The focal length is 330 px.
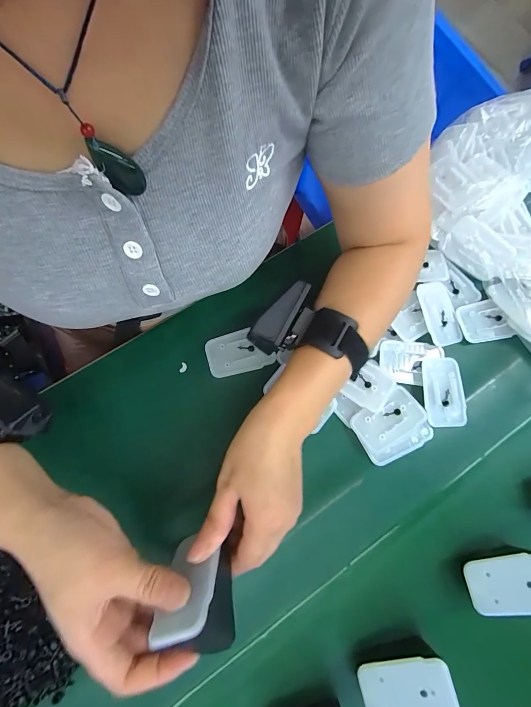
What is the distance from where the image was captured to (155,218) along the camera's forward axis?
0.20 metres

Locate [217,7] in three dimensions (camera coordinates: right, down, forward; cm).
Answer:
(-2.0, -14.2, 13.4)

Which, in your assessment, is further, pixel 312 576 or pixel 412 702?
pixel 312 576

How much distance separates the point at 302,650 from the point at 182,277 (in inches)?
13.53

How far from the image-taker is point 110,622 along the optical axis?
0.21 m

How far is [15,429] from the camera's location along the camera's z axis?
0.796 ft

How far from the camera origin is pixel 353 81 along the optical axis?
0.18 m

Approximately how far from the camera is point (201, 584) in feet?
0.68

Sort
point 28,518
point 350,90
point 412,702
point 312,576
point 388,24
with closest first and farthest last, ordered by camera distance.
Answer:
1. point 388,24
2. point 350,90
3. point 28,518
4. point 412,702
5. point 312,576

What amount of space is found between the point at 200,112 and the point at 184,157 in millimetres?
23

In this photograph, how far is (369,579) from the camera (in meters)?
0.32

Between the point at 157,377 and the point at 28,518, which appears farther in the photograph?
the point at 157,377

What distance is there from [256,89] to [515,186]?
1.109 feet

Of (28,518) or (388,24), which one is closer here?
(388,24)

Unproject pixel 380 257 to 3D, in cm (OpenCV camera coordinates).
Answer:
(9.4, -7.9, 26.8)

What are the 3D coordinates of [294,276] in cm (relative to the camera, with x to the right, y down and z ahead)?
(3.3, -8.7, 37.1)

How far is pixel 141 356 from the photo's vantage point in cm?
36.5

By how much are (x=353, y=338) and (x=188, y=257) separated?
0.452ft

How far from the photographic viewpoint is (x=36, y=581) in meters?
0.20

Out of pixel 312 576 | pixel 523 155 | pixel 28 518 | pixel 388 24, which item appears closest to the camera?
pixel 388 24

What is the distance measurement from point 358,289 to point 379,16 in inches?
6.60

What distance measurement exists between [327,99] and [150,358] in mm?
288

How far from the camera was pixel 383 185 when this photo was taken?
0.25 m
